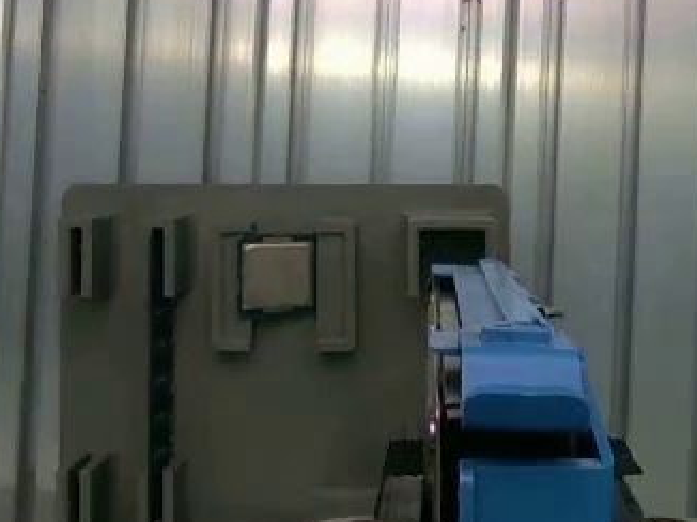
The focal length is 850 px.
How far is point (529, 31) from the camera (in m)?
0.411
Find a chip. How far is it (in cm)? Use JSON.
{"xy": [274, 277], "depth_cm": 38.6}
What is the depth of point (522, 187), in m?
0.408
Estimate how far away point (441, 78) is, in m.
0.409
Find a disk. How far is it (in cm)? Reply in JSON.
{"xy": [516, 486], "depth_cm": 11.3}
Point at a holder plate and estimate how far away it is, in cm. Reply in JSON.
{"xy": [347, 401], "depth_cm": 39.4}
